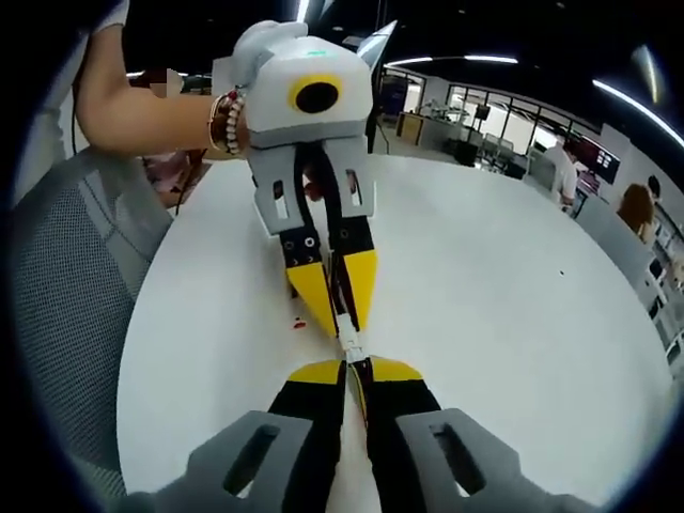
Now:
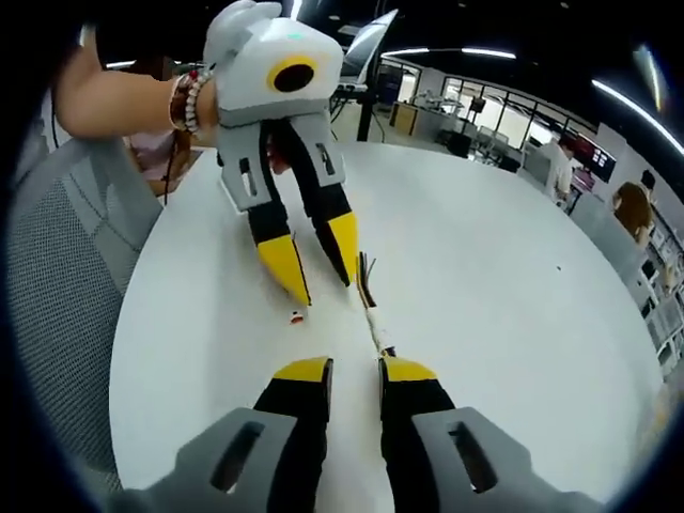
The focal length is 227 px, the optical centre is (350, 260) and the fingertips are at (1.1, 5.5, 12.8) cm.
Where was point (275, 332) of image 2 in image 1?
[281, 336]
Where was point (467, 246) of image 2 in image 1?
[470, 254]
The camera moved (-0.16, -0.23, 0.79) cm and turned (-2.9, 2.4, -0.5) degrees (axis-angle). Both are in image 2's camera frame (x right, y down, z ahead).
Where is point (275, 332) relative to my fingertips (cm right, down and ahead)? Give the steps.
Match in image 1: (281, 336)
Lens distortion: small
With the camera's turn undone = (281, 336) rotated by (2.9, -2.4, 0.5) degrees = (271, 324)
Parallax in y = 324 - 332 = -8 px, too small to triangulate
Depth by eye ~ 14.9 cm
Right of the camera ~ -5.4 cm
Down from the camera ~ 5.2 cm
From the fingertips = (right, down, depth) - fingertips = (-5.4, 5.2, 14.9) - (1.1, 5.5, 12.8) = (-6.5, -0.3, 2.1) cm
Is that point where the fingertips would close? no
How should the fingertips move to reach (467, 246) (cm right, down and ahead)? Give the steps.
Match in image 1: (470, 254)
Lens distortion: small
With the camera's turn undone = (470, 254) rotated by (2.9, -2.4, 0.5) degrees = (458, 244)
Parallax in x = 458 - 467 = -9 px, too small to triangulate
Depth by eye ~ 26.2 cm
Right of the camera ~ 14.9 cm
Down from the camera ~ -1.8 cm
From the fingertips = (right, down, depth) - fingertips = (14.9, -1.8, 26.2) - (1.1, 5.5, 12.8) = (13.8, -7.3, 13.4) cm
Is that point where the fingertips would close? no
